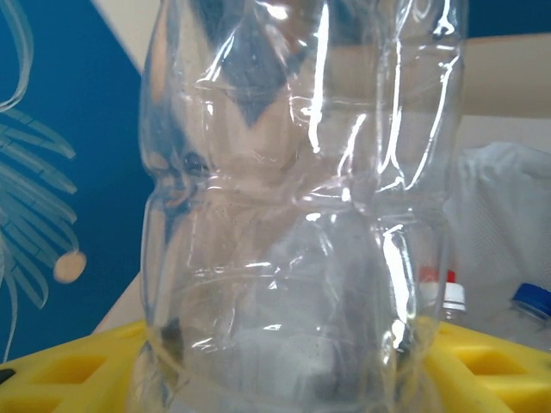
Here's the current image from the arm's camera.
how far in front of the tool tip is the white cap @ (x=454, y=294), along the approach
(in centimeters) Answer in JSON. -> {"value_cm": 11.7}
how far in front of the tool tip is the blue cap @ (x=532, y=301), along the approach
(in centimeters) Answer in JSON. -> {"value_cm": 12.5}
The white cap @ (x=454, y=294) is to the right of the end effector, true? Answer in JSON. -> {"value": true}
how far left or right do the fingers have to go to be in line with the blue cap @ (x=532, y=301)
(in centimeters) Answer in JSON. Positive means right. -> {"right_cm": 18.8}
